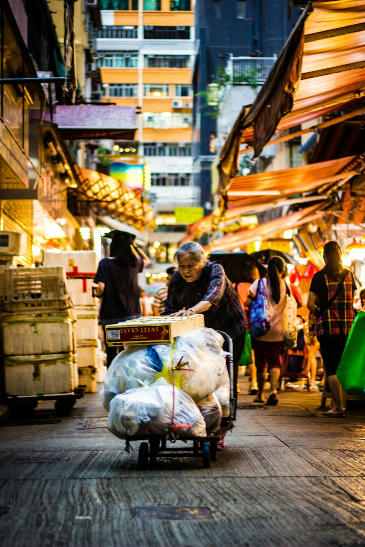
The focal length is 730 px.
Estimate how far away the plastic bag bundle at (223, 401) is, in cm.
585.9
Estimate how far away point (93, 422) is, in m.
7.95
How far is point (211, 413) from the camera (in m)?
5.55
